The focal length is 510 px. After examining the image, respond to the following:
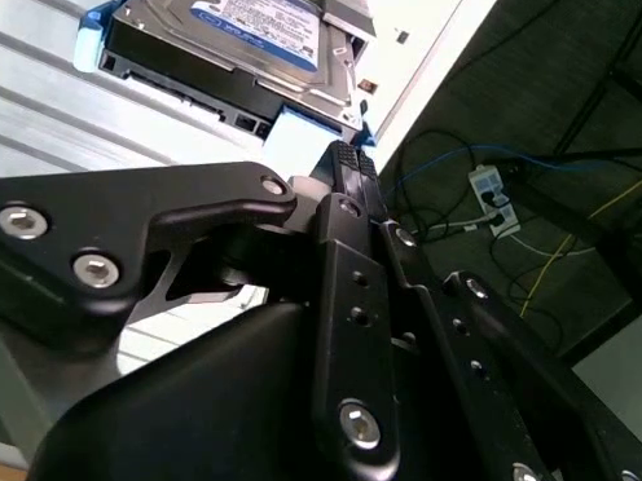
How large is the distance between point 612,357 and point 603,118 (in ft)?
2.787

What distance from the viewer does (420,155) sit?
51.89 inches

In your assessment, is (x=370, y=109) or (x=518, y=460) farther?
(x=370, y=109)

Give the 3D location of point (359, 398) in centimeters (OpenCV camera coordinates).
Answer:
(0.5, 2.1, 7.0)

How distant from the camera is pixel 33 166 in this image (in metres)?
0.389

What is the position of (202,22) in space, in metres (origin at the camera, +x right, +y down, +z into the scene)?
(-0.048, -0.088, 0.201)

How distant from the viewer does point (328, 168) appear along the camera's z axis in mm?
157

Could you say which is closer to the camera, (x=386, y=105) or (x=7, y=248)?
(x=7, y=248)

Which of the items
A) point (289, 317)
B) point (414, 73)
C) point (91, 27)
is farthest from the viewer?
point (414, 73)

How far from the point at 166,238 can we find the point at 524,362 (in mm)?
75

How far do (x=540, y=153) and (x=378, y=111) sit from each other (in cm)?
108.1

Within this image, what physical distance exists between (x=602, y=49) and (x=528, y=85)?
0.564ft

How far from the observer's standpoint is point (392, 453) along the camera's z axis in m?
0.065

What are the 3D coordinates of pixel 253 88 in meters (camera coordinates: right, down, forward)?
(-0.026, -0.057, 0.190)

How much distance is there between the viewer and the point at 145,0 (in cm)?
19.0

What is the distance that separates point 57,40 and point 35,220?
31.6 centimetres

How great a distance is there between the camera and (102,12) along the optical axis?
177 mm

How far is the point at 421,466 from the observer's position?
74mm

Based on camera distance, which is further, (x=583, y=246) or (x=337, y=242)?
(x=583, y=246)

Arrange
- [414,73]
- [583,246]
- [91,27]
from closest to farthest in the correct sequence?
[91,27]
[414,73]
[583,246]

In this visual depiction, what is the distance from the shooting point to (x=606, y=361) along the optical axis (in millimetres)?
1691

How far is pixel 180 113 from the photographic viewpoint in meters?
0.362

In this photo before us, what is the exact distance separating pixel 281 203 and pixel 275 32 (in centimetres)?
14.8
